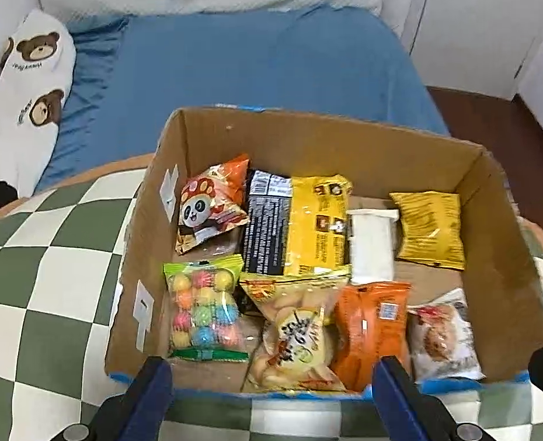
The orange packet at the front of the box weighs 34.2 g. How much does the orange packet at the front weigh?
The orange packet at the front weighs 34.2 g.
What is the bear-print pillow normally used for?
It is normally used for resting on or cuddling in bed.
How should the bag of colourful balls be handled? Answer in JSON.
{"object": "bag of colourful balls", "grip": "gentle", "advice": "Lift it slowly without squeezing hard, so the bag doesn't tear or its contents get crushed."}
Roughly how far is the cardboard box seen at x=315, y=122 from the yellow packet seen at x=432, y=229 in the actual scene (centimetres)? Digits only.
16.4
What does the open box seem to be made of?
The open box seems to be made of cardboard.
The spot seen at x=210, y=208 and the long bear-print pillow seen at x=17, y=121: which is further from the camera?
long bear-print pillow
